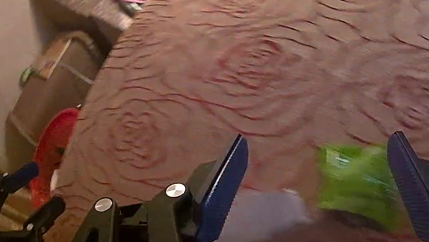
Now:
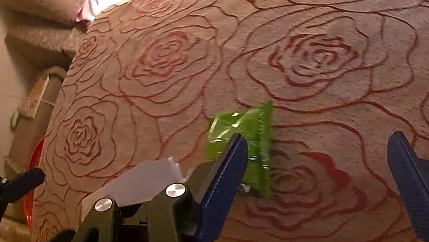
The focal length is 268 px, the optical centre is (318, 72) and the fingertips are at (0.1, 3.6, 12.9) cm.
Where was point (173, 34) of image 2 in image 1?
[262, 42]
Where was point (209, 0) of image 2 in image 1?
[303, 14]
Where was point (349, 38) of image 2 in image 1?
out of view
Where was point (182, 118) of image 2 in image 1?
[282, 141]
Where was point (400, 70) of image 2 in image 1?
out of view
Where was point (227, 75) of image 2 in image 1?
[334, 103]
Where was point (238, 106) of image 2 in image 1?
[350, 139]
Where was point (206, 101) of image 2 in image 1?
[313, 128]
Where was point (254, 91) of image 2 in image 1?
[366, 125]
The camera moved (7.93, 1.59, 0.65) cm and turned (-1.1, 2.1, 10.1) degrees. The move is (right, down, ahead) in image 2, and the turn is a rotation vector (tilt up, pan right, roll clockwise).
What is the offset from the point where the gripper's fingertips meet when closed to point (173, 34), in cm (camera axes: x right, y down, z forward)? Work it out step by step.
Match in image 1: (262, 42)
Lens distortion: too large to triangulate
Depth by eye ≈ 24.0 cm
Right of the camera ≈ -14.6 cm
Down from the camera ≈ -3.9 cm
From the fingertips = (right, down, depth) − fingertips = (-14.6, -3.9, 24.0) − (0.1, 3.6, 12.9) = (-14.7, -7.5, 11.1) cm
If I closed now, would that point be between the fingertips? no
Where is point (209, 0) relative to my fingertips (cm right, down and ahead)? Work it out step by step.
Match in image 1: (303, 14)
Lens distortion: too large to triangulate
Depth by eye ≈ 25.8 cm
Right of the camera ≈ -11.4 cm
Down from the camera ≈ -7.6 cm
From the fingertips = (right, down, depth) − fingertips = (-11.4, -7.6, 25.8) − (0.1, 3.6, 12.9) = (-11.5, -11.2, 12.9) cm
If I closed now, would that point be between the fingertips? no
